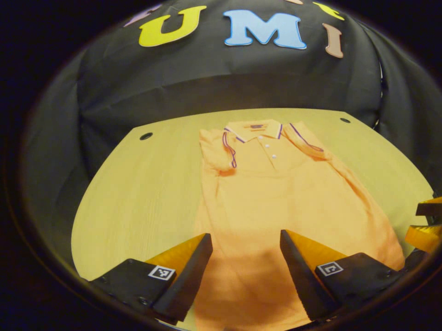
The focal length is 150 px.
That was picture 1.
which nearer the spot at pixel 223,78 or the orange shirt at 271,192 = the orange shirt at 271,192
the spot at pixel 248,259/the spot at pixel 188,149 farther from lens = the spot at pixel 188,149
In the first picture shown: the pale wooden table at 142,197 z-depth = 26.9 cm
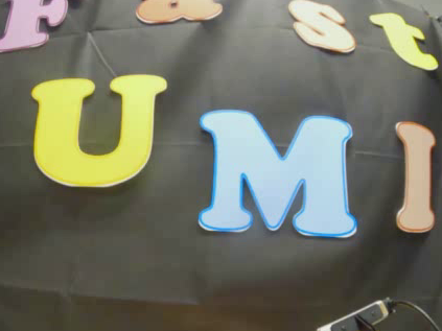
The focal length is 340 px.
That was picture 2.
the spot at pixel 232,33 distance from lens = 87.9 cm
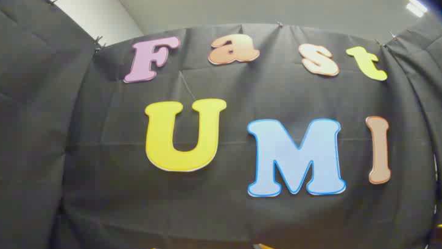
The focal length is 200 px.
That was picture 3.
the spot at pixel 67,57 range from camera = 86.7 cm
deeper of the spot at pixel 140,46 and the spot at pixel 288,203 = the spot at pixel 140,46
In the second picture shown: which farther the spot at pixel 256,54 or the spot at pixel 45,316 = the spot at pixel 256,54
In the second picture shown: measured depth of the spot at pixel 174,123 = 78.8 cm
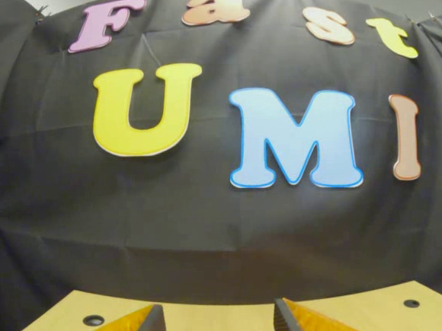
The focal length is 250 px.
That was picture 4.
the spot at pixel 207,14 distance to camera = 69.7 cm
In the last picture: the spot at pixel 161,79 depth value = 67.1 cm
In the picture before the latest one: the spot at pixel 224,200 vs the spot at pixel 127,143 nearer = the spot at pixel 224,200
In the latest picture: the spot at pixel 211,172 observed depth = 62.7 cm
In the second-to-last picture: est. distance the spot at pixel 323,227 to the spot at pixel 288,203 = 18.9 cm
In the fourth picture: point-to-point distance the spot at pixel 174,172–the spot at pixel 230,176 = 14.6 cm
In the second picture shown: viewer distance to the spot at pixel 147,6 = 91.4 cm
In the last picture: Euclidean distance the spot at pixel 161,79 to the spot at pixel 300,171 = 49.0 cm
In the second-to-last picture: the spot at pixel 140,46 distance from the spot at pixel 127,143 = 67.3 cm
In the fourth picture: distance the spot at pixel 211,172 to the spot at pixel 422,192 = 69.4 cm
